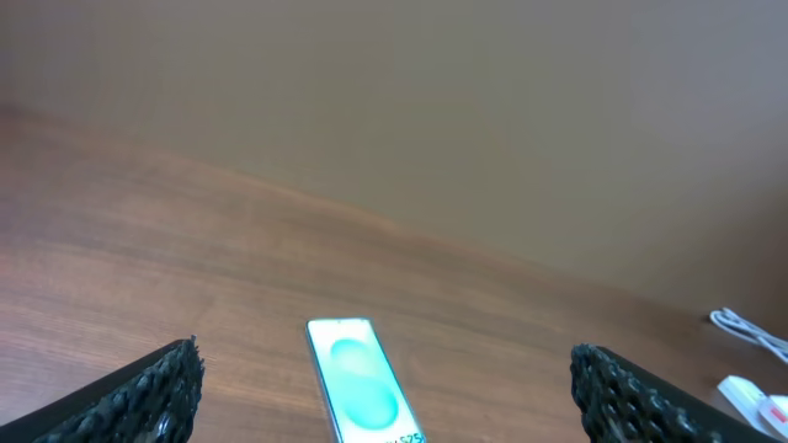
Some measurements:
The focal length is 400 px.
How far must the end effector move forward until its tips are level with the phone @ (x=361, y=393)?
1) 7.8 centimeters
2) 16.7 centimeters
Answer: 2)
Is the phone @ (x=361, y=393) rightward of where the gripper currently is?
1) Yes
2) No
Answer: 2)
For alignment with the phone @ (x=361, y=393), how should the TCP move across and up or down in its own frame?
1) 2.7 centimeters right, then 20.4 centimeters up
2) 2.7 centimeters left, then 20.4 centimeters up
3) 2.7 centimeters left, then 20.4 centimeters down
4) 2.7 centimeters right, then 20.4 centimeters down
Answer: 3)
